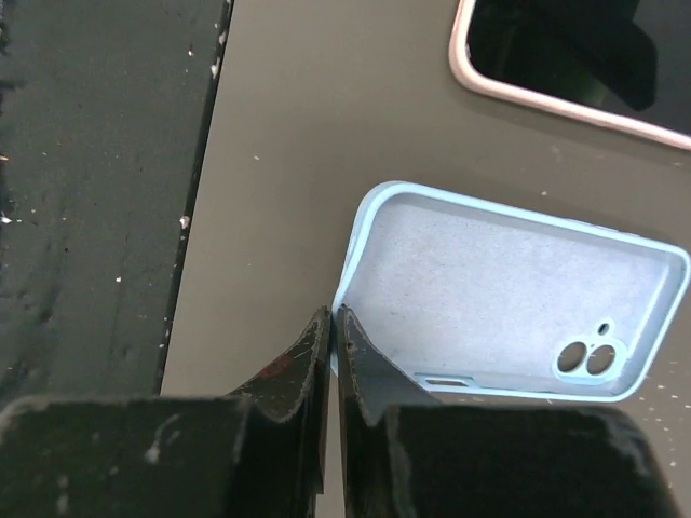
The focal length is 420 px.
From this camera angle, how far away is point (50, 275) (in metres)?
0.151

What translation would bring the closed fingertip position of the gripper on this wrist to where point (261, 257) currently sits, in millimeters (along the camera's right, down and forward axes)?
(-28, -22, 13)

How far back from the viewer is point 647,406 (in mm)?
213

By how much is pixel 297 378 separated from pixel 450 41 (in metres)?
0.122

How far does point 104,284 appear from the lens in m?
0.155

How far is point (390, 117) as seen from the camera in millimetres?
153

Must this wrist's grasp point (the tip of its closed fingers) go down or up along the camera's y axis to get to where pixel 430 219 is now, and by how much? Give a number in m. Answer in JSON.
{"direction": "up", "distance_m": 0.037}

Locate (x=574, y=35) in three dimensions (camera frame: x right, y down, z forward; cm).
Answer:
(7.7, -7.7, 14.1)

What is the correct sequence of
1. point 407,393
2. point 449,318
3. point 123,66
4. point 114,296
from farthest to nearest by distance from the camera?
point 449,318, point 114,296, point 123,66, point 407,393

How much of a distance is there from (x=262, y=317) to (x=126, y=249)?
5.6 cm

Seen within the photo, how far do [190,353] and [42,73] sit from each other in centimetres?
10.8

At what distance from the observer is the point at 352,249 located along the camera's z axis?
157 millimetres

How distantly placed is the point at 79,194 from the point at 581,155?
187 millimetres

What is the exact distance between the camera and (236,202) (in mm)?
155

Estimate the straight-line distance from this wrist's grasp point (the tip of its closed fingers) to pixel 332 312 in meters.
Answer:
0.012

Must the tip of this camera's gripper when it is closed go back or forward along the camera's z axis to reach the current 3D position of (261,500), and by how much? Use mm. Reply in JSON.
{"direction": "back", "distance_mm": 102}

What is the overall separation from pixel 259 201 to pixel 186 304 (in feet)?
0.164

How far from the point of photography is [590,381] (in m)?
0.199

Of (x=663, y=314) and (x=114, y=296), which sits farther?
(x=663, y=314)

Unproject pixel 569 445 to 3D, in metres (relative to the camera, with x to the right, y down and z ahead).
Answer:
(0.017, 0.014, 0.032)

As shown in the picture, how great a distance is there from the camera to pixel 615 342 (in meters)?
0.195

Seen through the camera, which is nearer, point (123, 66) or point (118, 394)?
point (123, 66)

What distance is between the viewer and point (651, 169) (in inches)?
6.80

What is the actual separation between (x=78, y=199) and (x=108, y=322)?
0.155 ft

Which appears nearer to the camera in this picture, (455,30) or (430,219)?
(455,30)

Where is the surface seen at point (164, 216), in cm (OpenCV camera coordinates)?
(-6.5, -1.7, 15.1)

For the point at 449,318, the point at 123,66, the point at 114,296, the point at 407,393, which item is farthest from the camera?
the point at 449,318
